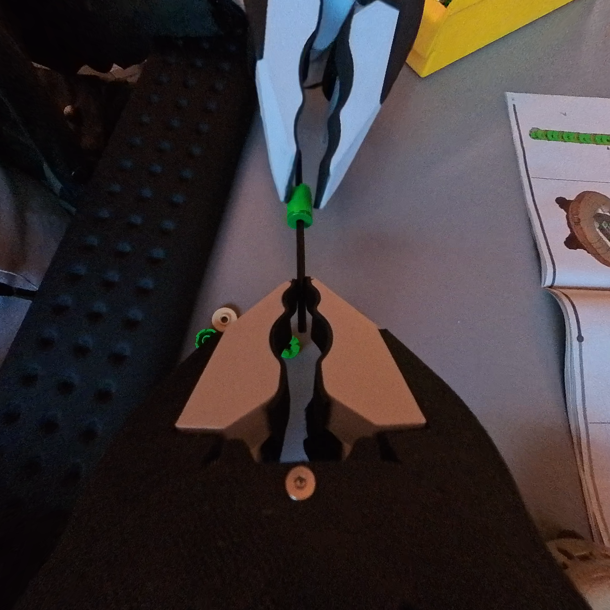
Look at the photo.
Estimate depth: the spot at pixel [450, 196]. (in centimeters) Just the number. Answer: 21.5
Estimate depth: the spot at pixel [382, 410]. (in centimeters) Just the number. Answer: 6.8
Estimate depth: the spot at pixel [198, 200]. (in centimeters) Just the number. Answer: 18.4
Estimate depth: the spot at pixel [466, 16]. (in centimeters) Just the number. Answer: 20.3
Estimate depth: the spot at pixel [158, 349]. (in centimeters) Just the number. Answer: 16.0
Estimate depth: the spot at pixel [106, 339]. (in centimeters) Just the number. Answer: 15.7
